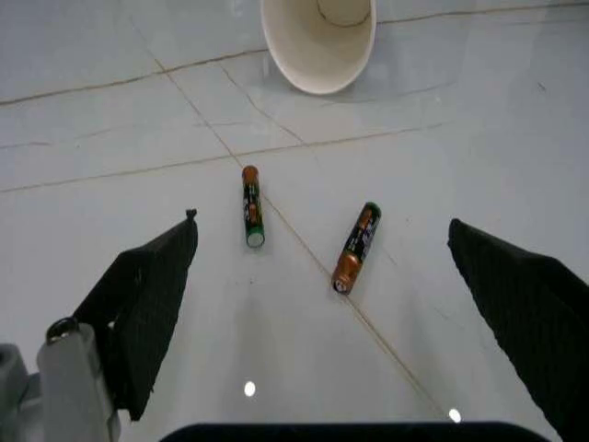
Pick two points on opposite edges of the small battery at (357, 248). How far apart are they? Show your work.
Actual size ~ 1.1 cm
Edge pixels: (345, 243), (367, 252)
Apparent size = sqrt((367 - 345)**2 + (252 - 243)**2) = 24 px
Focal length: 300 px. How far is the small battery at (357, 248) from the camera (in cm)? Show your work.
Depth = focal length * actual size / apparent size = 300 * 1.1 / 24 = 13.8 cm
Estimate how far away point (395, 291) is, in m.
0.14
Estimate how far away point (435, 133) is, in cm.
20.7
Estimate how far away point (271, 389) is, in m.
0.12
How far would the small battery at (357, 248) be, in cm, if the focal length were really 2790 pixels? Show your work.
Depth = focal length * actual size / apparent size = 2790 * 1.1 / 24 = 127.9 cm
